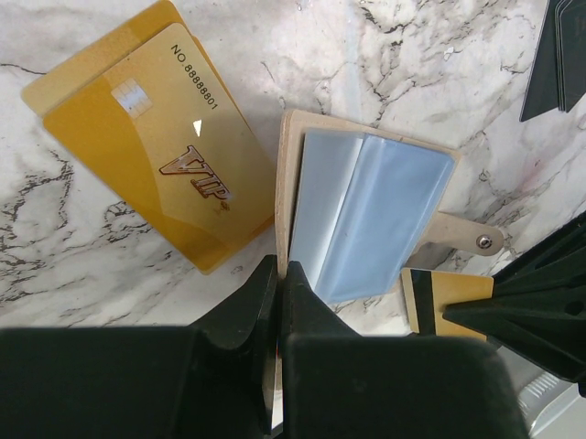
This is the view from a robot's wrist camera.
depth at the surface at column 481, row 167 (centimetres): 25
measured distance the surface at column 153, row 250 to the surface at column 478, row 154 (centimetres): 21
the surface at column 42, row 259 / the surface at column 481, row 167 distance (centimetres): 25
d(the surface at column 338, row 50, the surface at column 165, row 172) (centimetres): 9
closest between the surface at column 42, row 259 and the surface at column 153, row 250: surface at column 42, row 259
depth order the surface at column 478, row 154 vs the surface at column 338, row 50 - farther: surface at column 478, row 154
